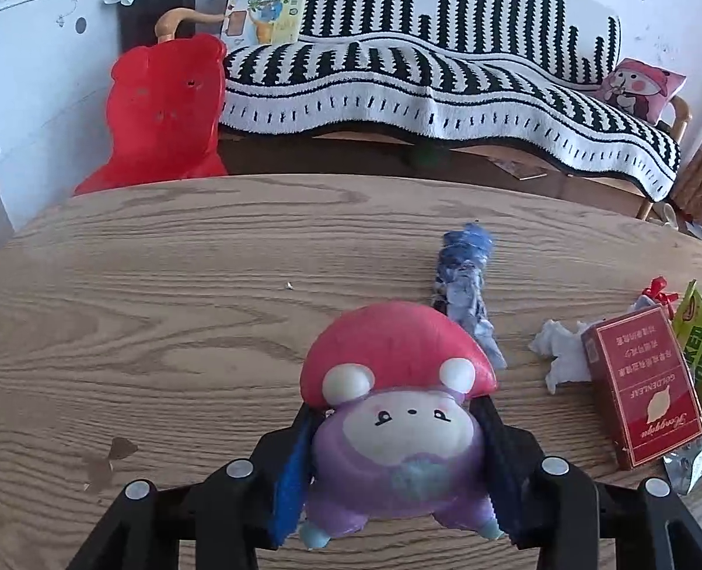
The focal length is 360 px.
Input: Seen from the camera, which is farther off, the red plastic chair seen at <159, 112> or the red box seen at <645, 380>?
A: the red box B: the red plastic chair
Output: B: the red plastic chair
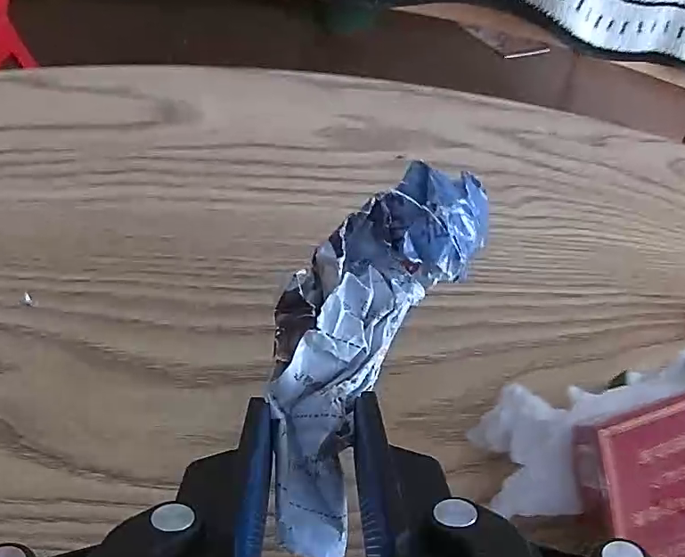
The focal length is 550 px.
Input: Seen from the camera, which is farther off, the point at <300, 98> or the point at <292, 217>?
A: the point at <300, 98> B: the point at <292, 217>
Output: A: the point at <300, 98>
